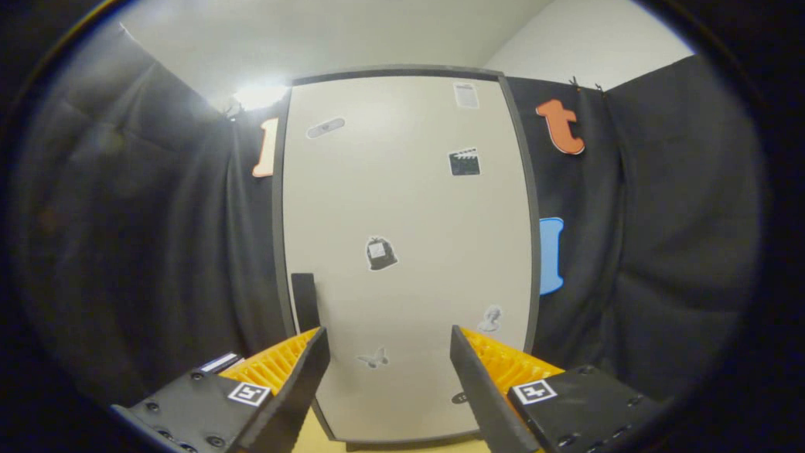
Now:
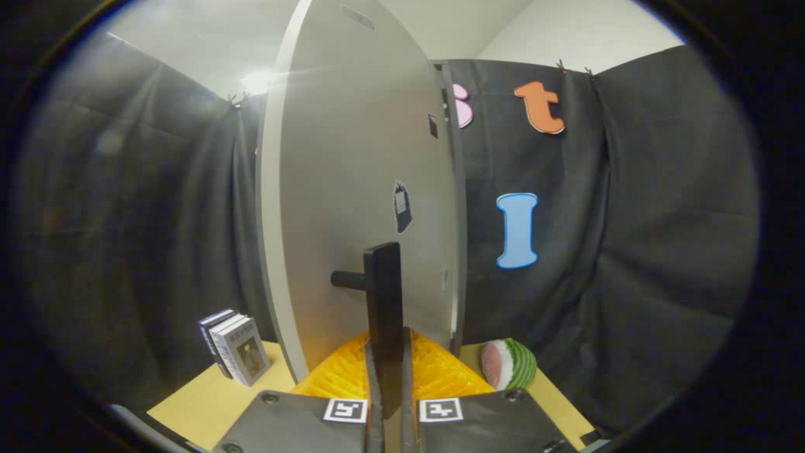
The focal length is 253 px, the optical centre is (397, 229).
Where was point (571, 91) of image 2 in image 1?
[586, 109]
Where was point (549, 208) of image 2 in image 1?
[573, 231]
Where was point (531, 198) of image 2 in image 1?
[558, 222]
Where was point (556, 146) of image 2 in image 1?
[577, 167]
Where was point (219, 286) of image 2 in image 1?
[212, 318]
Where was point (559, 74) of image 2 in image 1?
[574, 92]
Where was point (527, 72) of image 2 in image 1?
[545, 89]
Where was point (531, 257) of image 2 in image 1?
[558, 281]
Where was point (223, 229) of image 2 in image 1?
[221, 255]
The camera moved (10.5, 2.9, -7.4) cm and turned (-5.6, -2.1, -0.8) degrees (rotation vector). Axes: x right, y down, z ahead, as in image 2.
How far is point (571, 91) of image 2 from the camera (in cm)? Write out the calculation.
Same point in image 1: (586, 109)
Lens distortion: too large to triangulate
Depth ≈ 67.8 cm
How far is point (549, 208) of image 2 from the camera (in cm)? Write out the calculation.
Same point in image 1: (573, 231)
Lens distortion: too large to triangulate
Depth ≈ 78.2 cm
